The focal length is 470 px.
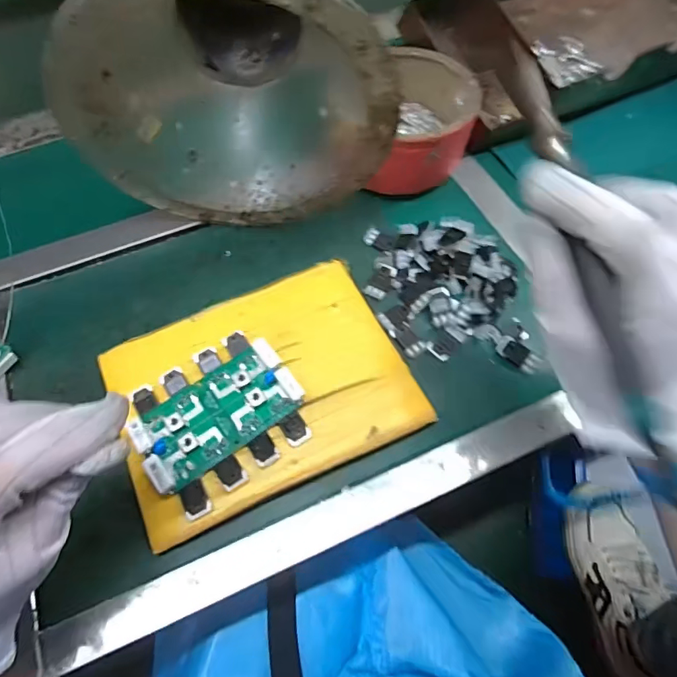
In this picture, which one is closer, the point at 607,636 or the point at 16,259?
the point at 16,259

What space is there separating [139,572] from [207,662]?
0.479ft

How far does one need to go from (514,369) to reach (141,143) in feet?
1.056

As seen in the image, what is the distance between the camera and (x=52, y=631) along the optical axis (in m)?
0.265

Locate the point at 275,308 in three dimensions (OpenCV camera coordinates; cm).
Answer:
(-4.9, -2.4, 34.5)

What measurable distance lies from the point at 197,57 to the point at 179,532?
0.350 metres

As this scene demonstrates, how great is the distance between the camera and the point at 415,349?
1.180 ft

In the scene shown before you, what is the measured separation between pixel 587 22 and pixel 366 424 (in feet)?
1.647

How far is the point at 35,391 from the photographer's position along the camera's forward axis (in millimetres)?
331

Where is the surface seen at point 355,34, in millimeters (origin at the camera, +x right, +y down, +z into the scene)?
(8, -158, 234)

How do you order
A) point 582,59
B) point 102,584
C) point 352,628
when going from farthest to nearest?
point 582,59
point 352,628
point 102,584

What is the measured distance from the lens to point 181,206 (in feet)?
1.209

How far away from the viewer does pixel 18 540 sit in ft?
0.595

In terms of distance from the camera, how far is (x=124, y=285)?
36.0 cm

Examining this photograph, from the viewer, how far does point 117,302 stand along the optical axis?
1.167 feet

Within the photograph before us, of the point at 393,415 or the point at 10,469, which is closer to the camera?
the point at 10,469

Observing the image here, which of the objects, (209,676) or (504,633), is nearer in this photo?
(209,676)

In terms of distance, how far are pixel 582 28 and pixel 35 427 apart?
2.038 ft

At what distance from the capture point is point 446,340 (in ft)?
1.200

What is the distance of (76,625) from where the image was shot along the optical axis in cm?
27.1

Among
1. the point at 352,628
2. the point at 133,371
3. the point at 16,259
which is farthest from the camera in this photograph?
the point at 352,628

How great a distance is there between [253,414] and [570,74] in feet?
1.508

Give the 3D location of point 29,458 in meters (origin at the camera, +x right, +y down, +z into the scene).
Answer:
(-0.119, 0.046, 0.169)
